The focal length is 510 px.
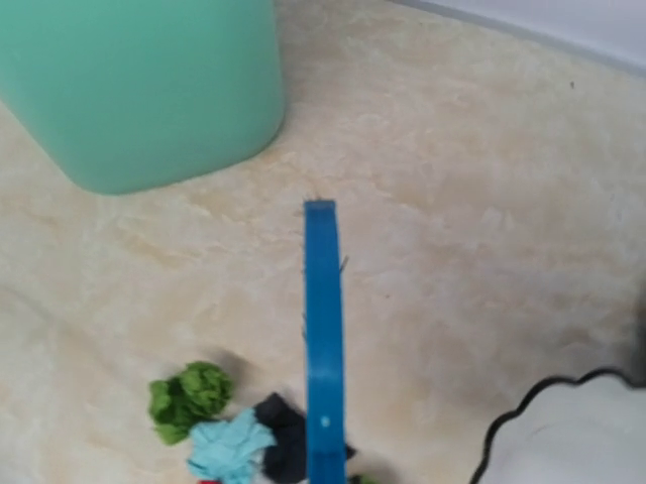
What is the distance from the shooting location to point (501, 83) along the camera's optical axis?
409mm

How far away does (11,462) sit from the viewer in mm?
281

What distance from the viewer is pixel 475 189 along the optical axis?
358 mm

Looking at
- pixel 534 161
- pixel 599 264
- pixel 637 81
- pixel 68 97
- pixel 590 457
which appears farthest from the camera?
pixel 637 81

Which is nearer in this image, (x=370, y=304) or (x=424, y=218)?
(x=370, y=304)

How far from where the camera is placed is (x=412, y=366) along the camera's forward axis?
298 mm

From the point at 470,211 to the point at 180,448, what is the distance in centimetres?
24.3

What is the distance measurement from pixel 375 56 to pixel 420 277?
215 millimetres

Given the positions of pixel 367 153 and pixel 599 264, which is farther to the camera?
pixel 367 153

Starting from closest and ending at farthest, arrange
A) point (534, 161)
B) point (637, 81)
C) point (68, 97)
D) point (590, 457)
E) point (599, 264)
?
point (590, 457) < point (68, 97) < point (599, 264) < point (534, 161) < point (637, 81)

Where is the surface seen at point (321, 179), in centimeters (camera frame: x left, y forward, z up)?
(-0.3, 37.2, 4.5)

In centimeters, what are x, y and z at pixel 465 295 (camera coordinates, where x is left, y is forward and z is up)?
(-9.3, 31.8, -3.4)

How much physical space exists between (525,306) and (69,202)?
1.123 ft

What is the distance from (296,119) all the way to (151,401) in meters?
0.240

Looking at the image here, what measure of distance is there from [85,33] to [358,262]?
0.212 meters

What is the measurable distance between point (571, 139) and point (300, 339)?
0.259 meters

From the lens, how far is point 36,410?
29.8 centimetres

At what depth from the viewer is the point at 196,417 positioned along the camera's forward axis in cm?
27.5

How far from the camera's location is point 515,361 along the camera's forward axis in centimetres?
29.4

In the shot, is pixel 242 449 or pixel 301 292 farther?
pixel 301 292

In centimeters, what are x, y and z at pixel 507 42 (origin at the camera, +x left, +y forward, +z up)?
(-17.2, 43.5, 18.2)

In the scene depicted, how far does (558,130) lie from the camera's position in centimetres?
38.0

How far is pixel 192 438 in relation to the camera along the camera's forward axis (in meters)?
0.267
